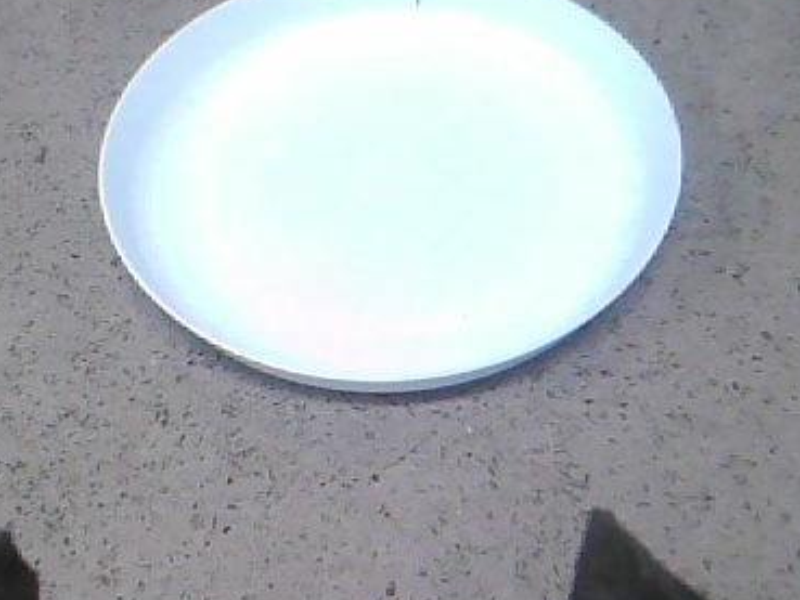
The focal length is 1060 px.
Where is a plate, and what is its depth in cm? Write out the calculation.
Location: (382, 174)
Opposite edges: (100, 176), (679, 176)
Span in the image = 679 − 100 = 579 px
Actual span ≈ 18.3 cm
Depth = focal length × actual span ÷ span in the image = 1060 × 18.3 ÷ 579 = 33.5 cm
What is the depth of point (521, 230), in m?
0.344
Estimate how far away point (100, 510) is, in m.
0.299
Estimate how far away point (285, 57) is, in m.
0.393
